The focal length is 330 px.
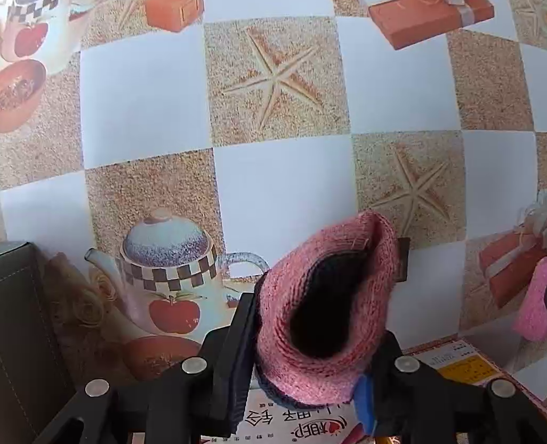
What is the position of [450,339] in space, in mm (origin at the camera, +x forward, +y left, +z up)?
(176, -111, -75)

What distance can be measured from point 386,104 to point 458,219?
7.6cm

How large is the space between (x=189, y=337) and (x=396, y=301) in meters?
0.113

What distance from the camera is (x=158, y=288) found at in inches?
6.13

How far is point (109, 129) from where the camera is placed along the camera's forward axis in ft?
0.459

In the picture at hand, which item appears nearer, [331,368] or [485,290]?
[331,368]

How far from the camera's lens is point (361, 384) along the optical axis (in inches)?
3.03

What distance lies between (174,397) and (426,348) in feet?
0.528

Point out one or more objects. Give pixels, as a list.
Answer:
- pink knit sock [322,311]

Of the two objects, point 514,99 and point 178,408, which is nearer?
point 178,408

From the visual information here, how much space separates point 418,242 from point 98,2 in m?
0.216

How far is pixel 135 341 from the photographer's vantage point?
160 mm

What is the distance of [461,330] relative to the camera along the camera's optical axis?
17.6cm

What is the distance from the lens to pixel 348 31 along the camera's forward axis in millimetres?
141

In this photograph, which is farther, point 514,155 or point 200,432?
point 514,155

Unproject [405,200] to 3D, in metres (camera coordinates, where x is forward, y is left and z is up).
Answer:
(0.158, -0.067, 0.011)

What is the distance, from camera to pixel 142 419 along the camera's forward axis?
2.64 inches

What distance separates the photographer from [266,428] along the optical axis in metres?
0.131
